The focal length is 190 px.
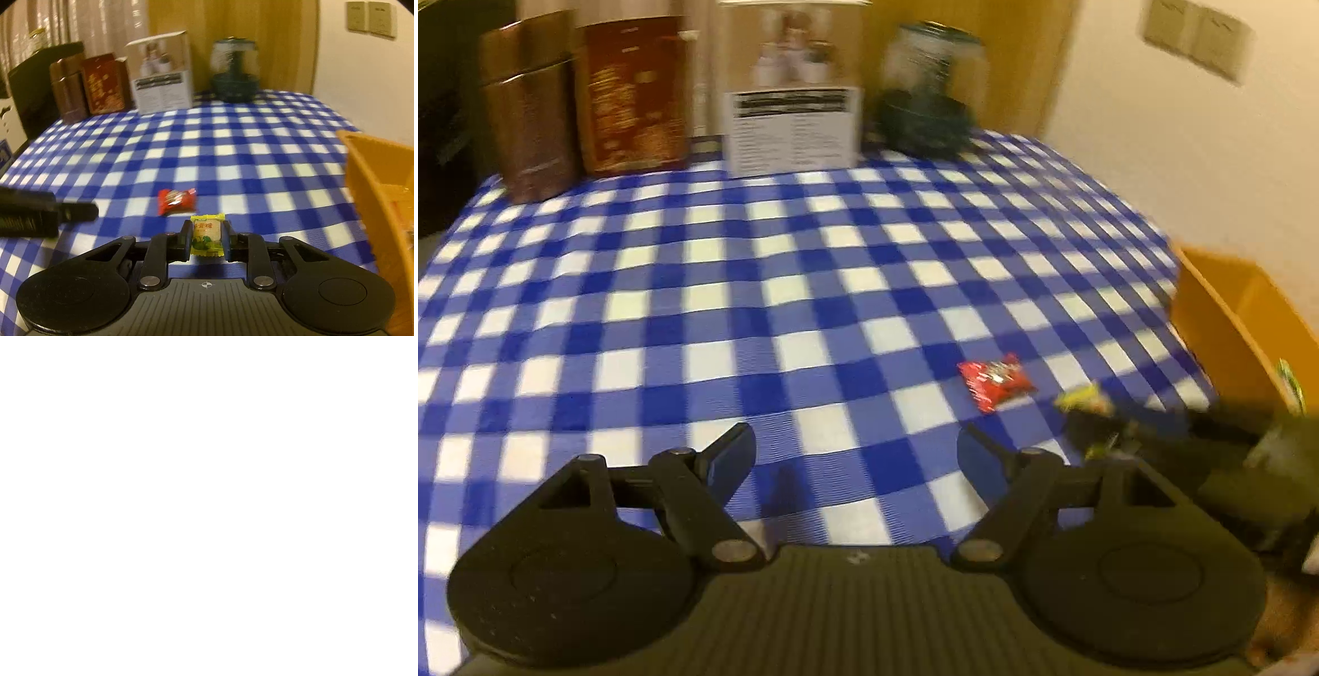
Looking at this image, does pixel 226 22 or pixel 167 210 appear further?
pixel 226 22

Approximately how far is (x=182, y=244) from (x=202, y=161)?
0.190 metres

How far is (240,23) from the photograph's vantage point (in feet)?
1.320

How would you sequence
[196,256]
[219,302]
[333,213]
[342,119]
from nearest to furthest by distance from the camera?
[219,302]
[196,256]
[333,213]
[342,119]

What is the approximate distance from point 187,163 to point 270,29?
48.2 centimetres

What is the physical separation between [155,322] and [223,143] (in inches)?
11.33

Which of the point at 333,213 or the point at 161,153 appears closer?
the point at 333,213

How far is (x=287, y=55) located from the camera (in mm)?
461

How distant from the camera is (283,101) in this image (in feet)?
1.525

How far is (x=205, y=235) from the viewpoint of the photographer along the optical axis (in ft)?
0.434

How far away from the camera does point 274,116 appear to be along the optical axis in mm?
386

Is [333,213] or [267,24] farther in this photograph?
[267,24]

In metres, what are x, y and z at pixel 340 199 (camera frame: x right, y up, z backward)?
(0.170, -0.026, -0.200)

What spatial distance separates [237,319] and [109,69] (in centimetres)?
51.8

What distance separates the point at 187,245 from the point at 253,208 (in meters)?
0.126

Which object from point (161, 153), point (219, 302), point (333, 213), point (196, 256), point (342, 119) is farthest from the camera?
point (342, 119)

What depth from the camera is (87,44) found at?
985mm

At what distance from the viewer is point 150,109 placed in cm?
42.7

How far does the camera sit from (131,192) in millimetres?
232

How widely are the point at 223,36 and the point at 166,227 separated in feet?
1.675

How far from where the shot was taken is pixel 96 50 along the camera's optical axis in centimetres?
103.1

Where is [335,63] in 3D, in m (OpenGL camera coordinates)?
(0.364, 0.325, -0.380)

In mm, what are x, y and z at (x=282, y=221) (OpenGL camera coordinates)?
(79, -45, -186)
